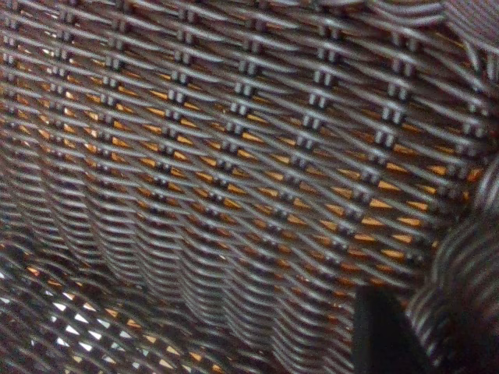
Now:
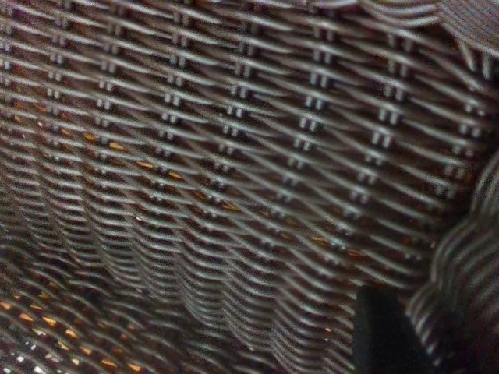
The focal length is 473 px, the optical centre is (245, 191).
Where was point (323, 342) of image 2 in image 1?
on the gripper
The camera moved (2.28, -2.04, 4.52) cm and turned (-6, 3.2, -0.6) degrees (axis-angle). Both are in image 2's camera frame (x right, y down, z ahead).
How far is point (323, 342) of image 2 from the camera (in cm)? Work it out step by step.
Match in image 1: it moves with the camera, so can't triangulate
Estimated depth ≈ 9.4 cm
